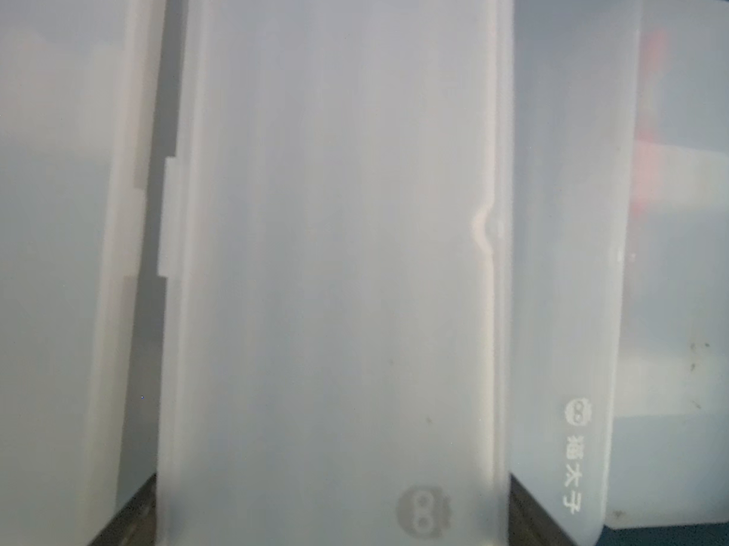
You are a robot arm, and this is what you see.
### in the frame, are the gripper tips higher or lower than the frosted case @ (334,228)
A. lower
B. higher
A

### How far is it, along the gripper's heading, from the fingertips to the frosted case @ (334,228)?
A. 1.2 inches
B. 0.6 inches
B

